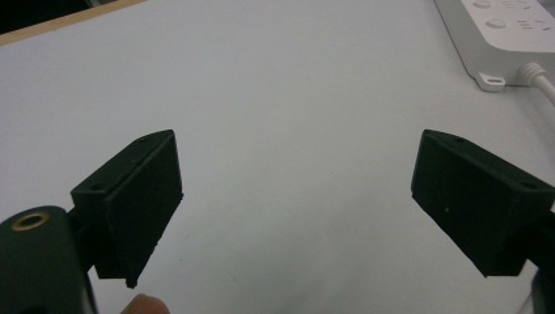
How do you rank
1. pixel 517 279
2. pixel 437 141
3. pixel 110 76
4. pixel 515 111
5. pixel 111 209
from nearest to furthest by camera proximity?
1. pixel 111 209
2. pixel 437 141
3. pixel 517 279
4. pixel 515 111
5. pixel 110 76

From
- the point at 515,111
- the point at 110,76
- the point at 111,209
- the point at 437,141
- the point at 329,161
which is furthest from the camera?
the point at 110,76

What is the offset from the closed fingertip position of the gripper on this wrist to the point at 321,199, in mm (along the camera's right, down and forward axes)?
(18, 25, 69)

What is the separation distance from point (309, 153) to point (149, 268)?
0.408ft

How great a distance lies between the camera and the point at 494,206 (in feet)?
0.225

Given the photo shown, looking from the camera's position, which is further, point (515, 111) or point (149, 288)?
point (515, 111)

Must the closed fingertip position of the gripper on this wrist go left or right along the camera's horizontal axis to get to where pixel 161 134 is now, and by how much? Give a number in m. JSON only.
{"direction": "left", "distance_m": 0.049}

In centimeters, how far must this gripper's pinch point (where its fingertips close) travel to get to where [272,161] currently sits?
9.3

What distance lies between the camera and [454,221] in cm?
8.2

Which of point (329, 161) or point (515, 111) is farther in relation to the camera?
point (515, 111)

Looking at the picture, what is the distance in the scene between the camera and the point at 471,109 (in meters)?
0.227

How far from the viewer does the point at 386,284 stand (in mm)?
144

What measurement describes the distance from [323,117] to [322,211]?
88 mm

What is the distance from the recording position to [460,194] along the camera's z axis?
7.9cm

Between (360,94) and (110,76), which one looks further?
(110,76)

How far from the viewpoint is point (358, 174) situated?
19.1cm

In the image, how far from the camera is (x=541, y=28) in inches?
9.55

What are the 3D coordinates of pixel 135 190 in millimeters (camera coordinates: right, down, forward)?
(-37, 9, 74)

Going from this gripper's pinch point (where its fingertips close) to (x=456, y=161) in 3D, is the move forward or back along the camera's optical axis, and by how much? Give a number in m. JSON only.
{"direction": "back", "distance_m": 0.032}

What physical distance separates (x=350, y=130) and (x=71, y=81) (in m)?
0.285

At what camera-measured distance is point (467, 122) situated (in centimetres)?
21.7

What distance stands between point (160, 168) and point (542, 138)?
254 millimetres

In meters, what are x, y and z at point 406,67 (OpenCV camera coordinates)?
(0.123, -0.086, 0.271)

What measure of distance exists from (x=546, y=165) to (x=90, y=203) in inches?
9.92

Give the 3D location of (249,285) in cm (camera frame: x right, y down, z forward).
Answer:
(-1.5, 6.7, 14.8)

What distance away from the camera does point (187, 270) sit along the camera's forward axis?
0.511 feet

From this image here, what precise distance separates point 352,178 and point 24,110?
0.993 feet
